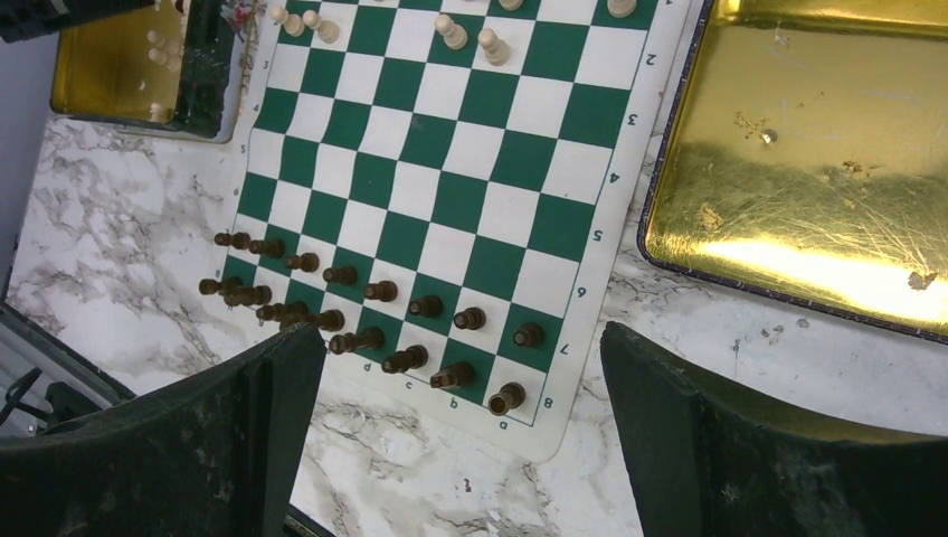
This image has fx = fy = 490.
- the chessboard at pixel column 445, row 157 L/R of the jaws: left
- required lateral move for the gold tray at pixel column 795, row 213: right
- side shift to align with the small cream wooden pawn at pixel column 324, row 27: left 11.3cm
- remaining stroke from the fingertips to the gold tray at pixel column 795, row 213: 11.0cm
